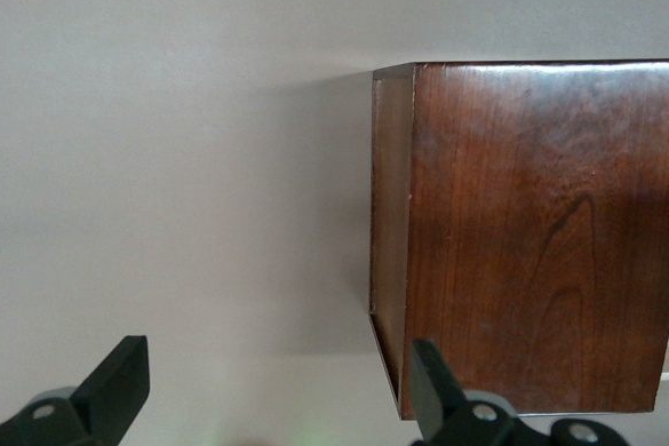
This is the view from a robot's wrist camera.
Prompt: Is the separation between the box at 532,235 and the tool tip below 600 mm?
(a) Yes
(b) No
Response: (a)

